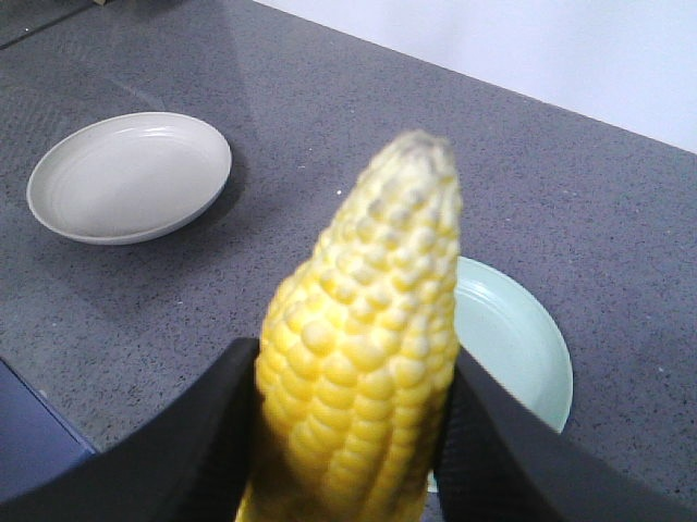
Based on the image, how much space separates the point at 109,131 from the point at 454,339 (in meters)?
0.599

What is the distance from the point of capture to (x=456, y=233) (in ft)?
0.311

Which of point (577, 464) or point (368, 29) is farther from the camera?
point (368, 29)

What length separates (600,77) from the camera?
61.1 centimetres

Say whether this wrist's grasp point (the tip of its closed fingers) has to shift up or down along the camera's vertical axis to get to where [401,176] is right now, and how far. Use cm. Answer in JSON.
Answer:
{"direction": "up", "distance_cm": 4.1}

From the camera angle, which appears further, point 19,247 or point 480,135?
point 480,135

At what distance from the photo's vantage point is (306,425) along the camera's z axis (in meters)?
0.095

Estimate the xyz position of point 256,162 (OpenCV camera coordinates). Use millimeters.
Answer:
(-104, -88, 597)

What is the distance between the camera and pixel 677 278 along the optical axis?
19.00 inches

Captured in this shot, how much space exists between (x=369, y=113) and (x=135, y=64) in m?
0.342

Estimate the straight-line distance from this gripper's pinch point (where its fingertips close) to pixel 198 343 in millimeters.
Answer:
348

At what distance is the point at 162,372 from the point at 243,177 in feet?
0.773

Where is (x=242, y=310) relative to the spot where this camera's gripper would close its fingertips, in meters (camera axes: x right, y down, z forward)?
(-0.093, 0.029, 0.342)

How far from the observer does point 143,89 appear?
0.702 meters

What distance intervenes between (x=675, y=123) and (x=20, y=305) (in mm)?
680

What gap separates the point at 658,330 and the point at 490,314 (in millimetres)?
138

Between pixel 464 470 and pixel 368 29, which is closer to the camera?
pixel 464 470

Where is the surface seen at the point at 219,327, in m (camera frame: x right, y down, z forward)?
(-0.109, 0.073, 0.451)

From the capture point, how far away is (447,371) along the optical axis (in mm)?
100

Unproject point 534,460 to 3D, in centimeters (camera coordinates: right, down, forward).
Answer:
(2.5, 3.0, 7.3)

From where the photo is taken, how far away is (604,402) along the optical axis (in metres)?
0.403

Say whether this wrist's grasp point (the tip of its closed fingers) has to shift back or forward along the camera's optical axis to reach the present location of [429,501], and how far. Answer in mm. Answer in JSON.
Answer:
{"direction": "forward", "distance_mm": 235}

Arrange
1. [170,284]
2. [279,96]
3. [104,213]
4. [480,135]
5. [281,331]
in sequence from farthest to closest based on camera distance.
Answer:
[279,96], [480,135], [104,213], [170,284], [281,331]

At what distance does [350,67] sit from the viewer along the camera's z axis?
730mm

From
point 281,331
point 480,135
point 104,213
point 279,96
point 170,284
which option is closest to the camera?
point 281,331

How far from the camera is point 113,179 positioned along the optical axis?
0.571 meters

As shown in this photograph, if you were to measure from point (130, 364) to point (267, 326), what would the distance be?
369 mm
